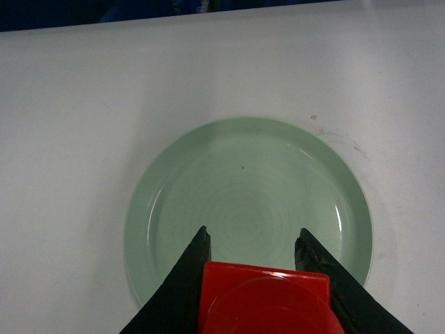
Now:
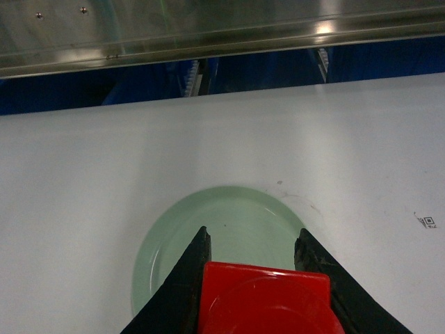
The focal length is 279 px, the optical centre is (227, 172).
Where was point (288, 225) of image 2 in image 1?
[327, 172]
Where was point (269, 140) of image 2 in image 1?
[301, 65]
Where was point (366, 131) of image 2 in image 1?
[429, 56]
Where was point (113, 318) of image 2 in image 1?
[103, 273]
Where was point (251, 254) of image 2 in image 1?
[276, 203]
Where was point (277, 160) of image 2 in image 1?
[311, 90]
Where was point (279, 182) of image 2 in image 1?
[313, 117]
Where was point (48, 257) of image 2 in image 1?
[24, 199]
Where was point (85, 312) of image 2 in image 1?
[69, 265]
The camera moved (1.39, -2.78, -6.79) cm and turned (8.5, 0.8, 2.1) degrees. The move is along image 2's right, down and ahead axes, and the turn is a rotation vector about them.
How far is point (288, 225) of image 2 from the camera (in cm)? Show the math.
Match in image 1: (327, 172)
Lens distortion: small
Without the rotation = (327, 172) rotated by (-8.5, -0.8, -2.1) degrees = (324, 210)
Parallax in x = 324 - 288 = 36 px
Pixels from centre = 324 - 227 = 97 px
Depth = (focal length * move right - pixels from centre * move ahead) / parallax = (279 * 1.39 - 97 * (-6.79)) / 36 = (387.81 - (-658.63)) / 36 = 1046.44 / 36 = 29.1 cm
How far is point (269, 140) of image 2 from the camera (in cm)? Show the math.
Match in image 1: (301, 65)
Lens distortion: small
Without the rotation = (301, 65) rotated by (-8.5, -0.8, -2.1) degrees = (291, 108)
Parallax in y = 108 - 140 = -32 px
Pixels from centre = 108 - 172 = -64 px
Depth = (focal length * move down - pixels from centre * move ahead) / parallax = (279 * (-2.78) - (-64) * (-6.79)) / (-32) = (-775.62 - 434.56) / (-32) = -1210.18 / (-32) = 37.8 cm
